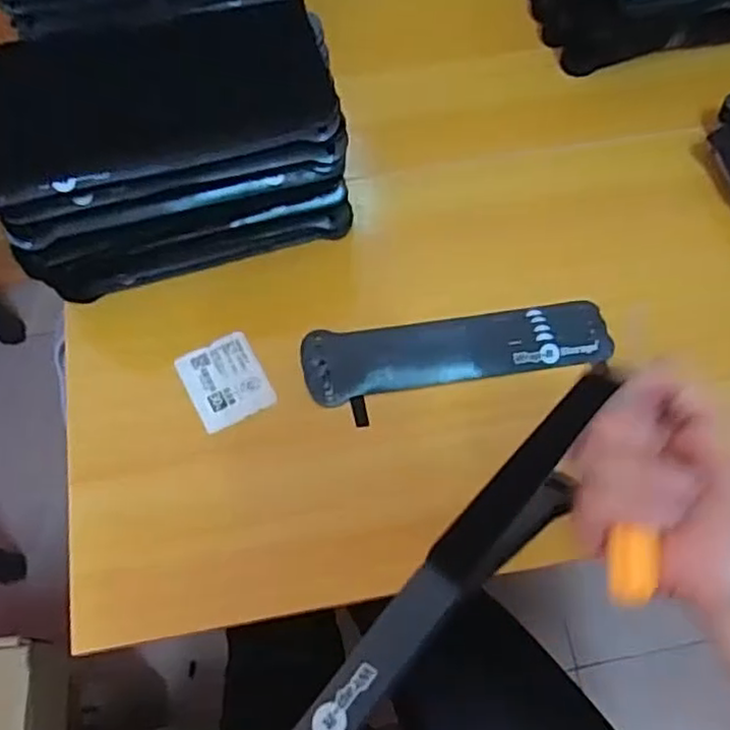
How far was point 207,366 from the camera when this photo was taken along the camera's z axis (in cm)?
46.0

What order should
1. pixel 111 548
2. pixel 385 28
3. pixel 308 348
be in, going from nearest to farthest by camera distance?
pixel 111 548 → pixel 308 348 → pixel 385 28

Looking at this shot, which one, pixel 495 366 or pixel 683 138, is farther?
pixel 683 138

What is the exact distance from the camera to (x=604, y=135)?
0.53 metres

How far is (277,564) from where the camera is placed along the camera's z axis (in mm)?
412

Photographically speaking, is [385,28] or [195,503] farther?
[385,28]

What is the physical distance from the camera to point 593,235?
1.683 ft

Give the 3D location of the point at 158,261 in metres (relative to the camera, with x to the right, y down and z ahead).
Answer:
(-0.137, -0.067, 0.470)

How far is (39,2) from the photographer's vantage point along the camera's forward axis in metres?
0.51

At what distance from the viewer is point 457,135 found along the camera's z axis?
1.805 feet

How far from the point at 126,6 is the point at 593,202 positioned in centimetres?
36.5

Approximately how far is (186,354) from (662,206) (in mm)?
357

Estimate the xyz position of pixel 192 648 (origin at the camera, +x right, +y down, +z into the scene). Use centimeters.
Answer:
(-21.8, 35.9, 84.9)

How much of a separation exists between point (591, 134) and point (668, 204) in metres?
0.08

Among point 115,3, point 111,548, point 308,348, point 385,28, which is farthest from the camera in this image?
point 385,28

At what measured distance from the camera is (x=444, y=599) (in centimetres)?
25.2

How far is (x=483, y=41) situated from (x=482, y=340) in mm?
272

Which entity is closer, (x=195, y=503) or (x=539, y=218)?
(x=195, y=503)

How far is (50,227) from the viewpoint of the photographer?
415mm

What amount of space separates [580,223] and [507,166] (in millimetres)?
72

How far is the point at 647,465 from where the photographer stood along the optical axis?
246 mm

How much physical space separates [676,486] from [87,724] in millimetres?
615

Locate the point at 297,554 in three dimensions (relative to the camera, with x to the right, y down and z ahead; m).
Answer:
(-0.041, 0.117, 0.413)
